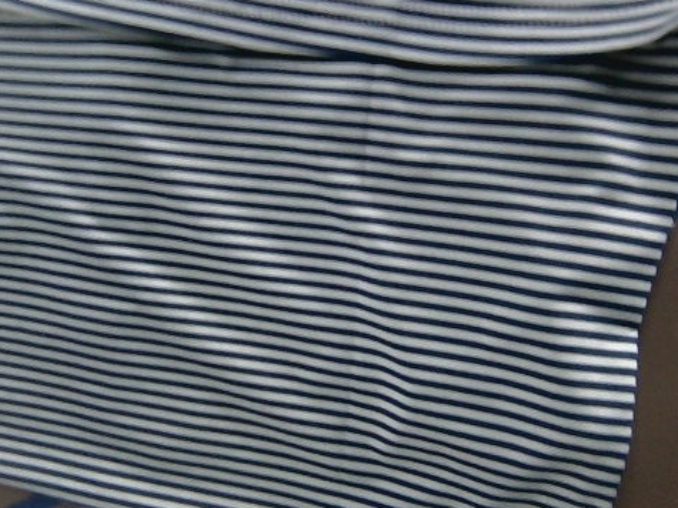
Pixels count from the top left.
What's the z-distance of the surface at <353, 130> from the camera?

The surface at <353, 130> sits about 32.7cm away.

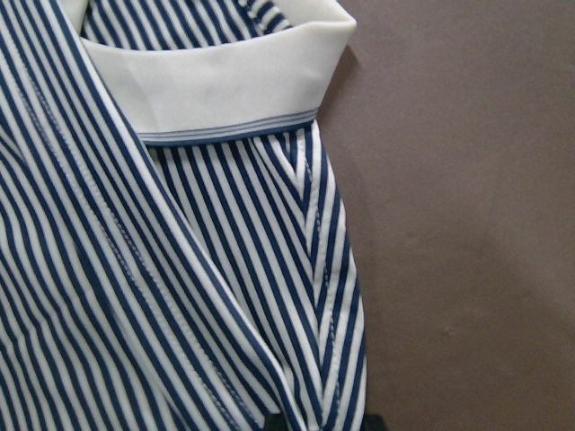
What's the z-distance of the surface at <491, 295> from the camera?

The surface at <491, 295> sits about 15.0cm away.

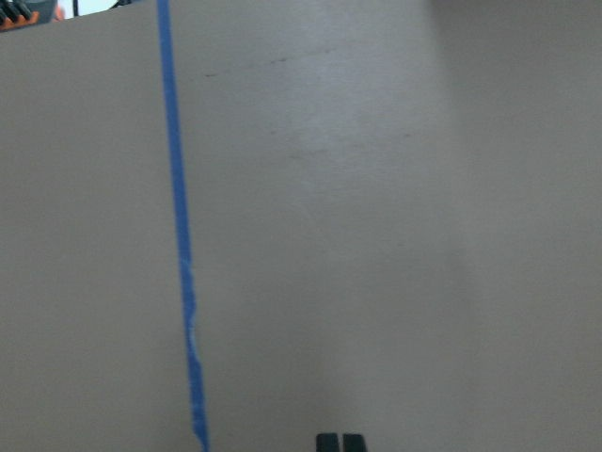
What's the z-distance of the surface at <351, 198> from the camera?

The surface at <351, 198> sits about 32.0cm away.

